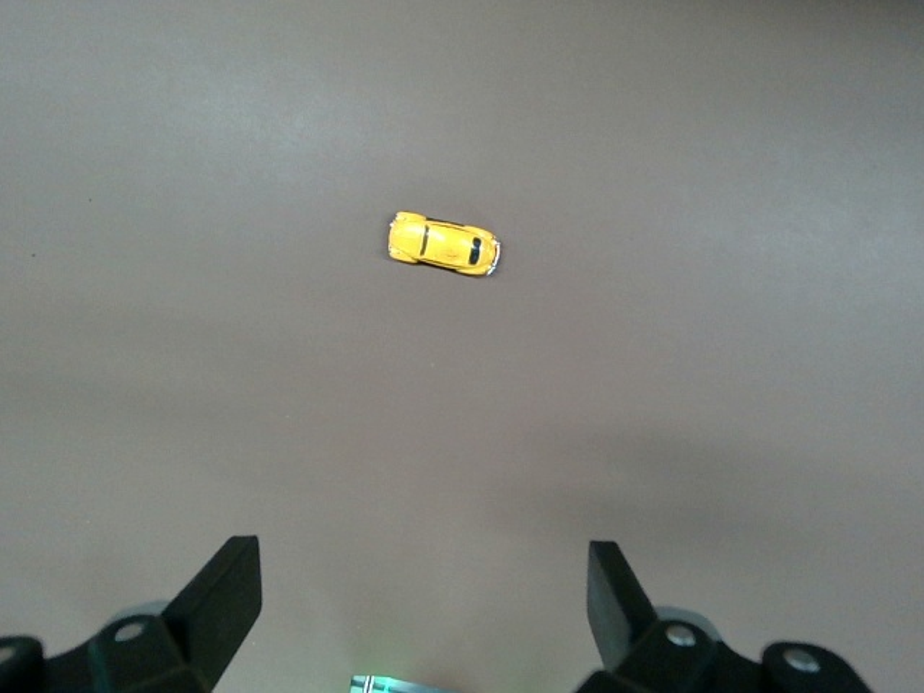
To face the yellow beetle car head-on, the hand should translate 3cm to the left and 12cm up.
Moving straight along its axis, the tool tip reaches the level of the yellow beetle car after 39cm.
